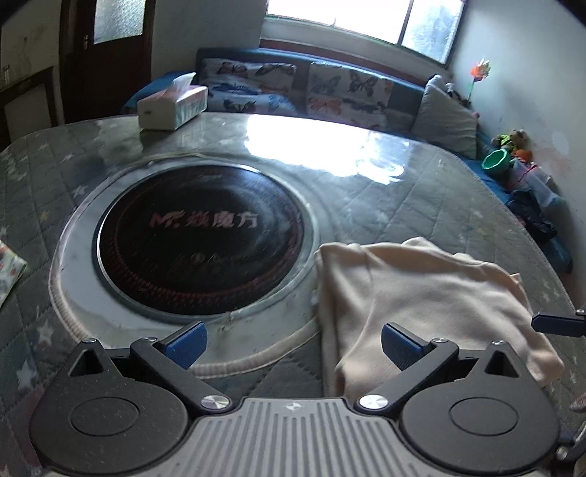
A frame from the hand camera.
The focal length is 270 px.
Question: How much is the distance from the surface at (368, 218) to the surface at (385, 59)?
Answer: 266.5 cm

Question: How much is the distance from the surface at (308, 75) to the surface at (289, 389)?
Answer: 185.4 cm

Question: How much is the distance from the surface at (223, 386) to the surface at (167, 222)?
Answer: 17.0 cm

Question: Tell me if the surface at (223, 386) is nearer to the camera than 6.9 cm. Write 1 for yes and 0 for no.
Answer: 0

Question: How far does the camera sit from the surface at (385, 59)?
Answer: 201.6 cm

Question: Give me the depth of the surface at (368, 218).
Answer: 30.8 cm

